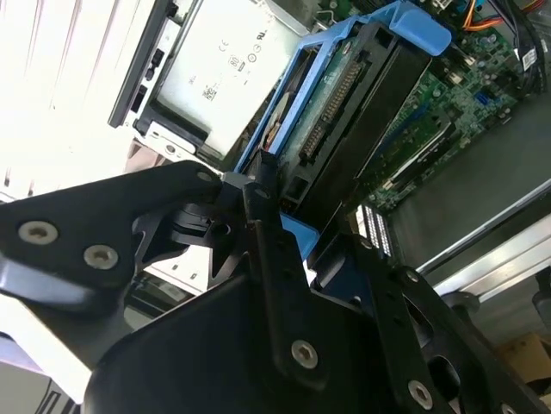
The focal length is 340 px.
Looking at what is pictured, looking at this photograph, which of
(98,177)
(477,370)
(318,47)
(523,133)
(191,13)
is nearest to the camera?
(477,370)

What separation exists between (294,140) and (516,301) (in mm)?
2203

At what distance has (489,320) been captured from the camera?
6.405 ft

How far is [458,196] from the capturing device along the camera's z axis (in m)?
0.39

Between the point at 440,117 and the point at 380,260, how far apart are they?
314 mm

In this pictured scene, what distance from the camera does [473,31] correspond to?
0.35m

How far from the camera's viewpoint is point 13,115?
19.54 inches

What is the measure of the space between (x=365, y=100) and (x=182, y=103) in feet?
0.68

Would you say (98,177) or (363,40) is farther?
(98,177)

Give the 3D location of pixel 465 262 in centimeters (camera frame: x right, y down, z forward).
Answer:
(19.1, 5.8, 33.9)

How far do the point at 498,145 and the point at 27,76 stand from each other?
601 millimetres

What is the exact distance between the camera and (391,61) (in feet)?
0.39

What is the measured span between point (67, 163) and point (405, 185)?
1.698ft

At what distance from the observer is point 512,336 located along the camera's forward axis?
2017 mm

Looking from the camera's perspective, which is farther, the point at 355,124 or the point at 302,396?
the point at 355,124

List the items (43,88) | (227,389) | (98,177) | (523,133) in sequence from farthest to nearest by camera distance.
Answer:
(98,177) > (43,88) > (523,133) > (227,389)

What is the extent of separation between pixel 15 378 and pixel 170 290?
89.8cm

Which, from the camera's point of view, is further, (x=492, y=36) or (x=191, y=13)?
(x=492, y=36)

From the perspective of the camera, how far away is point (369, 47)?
118 millimetres

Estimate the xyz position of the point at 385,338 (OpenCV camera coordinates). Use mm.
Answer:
(26, 31, 80)

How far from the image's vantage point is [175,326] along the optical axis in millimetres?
68

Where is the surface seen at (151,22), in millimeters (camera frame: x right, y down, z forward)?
(-88, -129, 241)

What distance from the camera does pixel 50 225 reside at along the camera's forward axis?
0.07 meters
